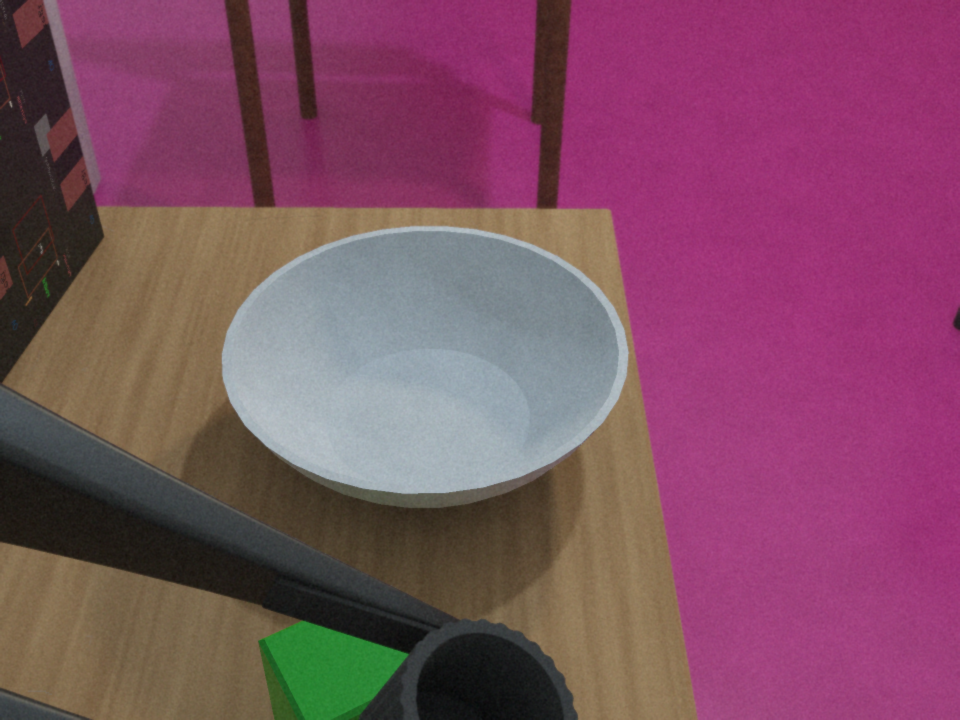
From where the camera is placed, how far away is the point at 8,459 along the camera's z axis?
17.2cm

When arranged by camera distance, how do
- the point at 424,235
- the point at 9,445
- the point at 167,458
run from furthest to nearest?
the point at 424,235 → the point at 167,458 → the point at 9,445

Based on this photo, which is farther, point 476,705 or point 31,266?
point 31,266

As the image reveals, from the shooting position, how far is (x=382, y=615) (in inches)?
7.50

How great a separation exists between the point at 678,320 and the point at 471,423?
110.1 cm

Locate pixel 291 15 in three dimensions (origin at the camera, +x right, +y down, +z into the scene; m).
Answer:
(-0.290, -0.530, 1.712)

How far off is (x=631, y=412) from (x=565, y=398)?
1.16 inches

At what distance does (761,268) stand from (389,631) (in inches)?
55.70

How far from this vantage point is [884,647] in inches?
42.61

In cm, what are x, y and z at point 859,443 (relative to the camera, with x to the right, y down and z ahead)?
(43.9, 9.7, 128.8)

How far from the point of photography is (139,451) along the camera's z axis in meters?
0.379

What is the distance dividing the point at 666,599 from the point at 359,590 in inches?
6.59

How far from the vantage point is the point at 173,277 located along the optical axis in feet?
1.480

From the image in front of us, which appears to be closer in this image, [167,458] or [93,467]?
[93,467]

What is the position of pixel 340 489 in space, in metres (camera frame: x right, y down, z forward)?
(-0.041, 0.038, 0.326)

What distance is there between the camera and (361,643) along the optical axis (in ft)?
0.905

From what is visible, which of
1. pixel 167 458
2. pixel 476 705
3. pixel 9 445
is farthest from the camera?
pixel 167 458

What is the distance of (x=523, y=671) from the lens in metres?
0.189

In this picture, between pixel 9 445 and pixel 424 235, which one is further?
pixel 424 235

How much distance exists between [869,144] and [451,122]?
67.5cm

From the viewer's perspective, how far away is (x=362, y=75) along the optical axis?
1943 millimetres

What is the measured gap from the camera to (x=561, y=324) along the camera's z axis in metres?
0.396

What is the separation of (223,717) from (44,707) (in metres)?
0.160
